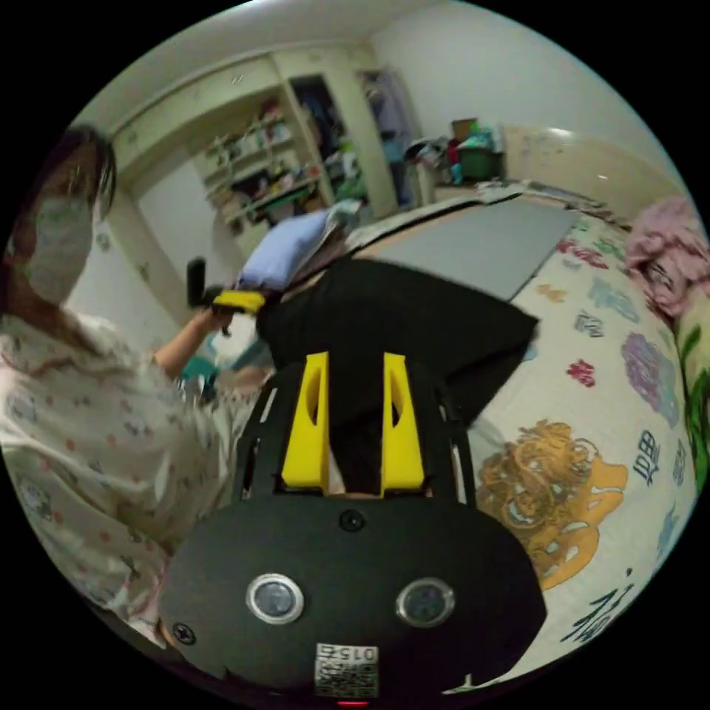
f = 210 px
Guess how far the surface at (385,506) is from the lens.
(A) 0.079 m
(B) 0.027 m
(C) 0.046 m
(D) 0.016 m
C
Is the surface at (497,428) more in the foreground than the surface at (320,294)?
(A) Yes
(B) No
A
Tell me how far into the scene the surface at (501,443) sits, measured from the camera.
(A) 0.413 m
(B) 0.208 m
B
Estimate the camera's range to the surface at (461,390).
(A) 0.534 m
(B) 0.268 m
B
